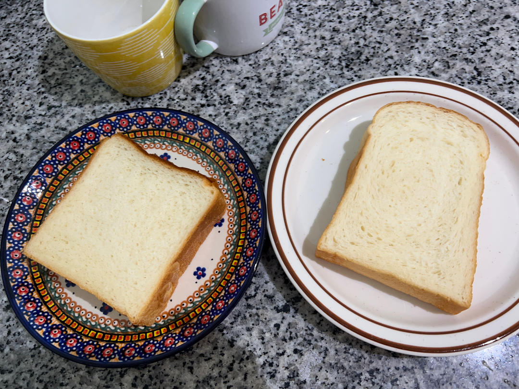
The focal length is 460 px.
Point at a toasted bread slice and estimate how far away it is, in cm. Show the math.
Location: (413, 204)
Endpoints: (404, 291), (424, 103)
Apparent size = √((424 − 404)² + (291 − 103)²) = 189 px
True size ≈ 13.0 cm
Depth = focal length × true size / apparent size = 460 × 13.0 / 189 = 31.6 cm
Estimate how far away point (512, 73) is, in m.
0.377
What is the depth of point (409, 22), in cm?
40.1
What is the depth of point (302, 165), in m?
0.344
